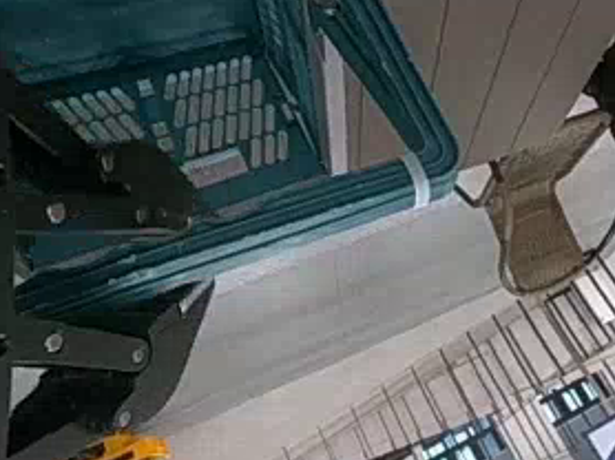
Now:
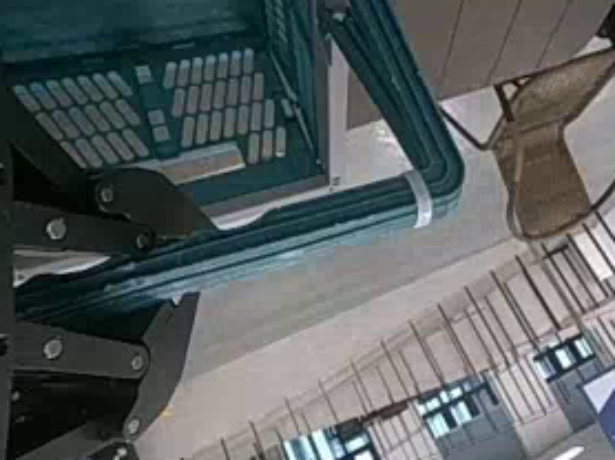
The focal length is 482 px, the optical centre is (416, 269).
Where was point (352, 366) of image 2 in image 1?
[353, 412]
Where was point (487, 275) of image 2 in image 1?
[489, 319]
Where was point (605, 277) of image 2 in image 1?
[607, 320]
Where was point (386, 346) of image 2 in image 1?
[387, 391]
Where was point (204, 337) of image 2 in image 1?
[203, 385]
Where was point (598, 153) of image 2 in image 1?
[591, 205]
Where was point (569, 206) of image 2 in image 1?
[561, 261]
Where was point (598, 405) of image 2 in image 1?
[604, 455]
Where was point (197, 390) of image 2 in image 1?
[196, 439]
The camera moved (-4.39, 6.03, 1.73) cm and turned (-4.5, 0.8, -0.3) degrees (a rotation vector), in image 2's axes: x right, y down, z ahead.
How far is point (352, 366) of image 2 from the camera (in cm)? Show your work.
Match in image 1: (353, 412)
Lens distortion: small
Without the rotation = (353, 412) rotated by (4.5, -0.8, 0.3) degrees = (347, 372)
Parallax in y = 372 - 366 = 6 px, too small to triangulate
Estimated depth ≈ 444.7 cm
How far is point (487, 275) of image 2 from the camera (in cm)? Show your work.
Match in image 1: (489, 319)
Lens distortion: small
Without the rotation = (489, 319) rotated by (4.5, -0.8, 0.3) degrees = (482, 281)
Parallax in y = 281 - 275 = 6 px, too small to triangulate
Estimated depth ≈ 467.6 cm
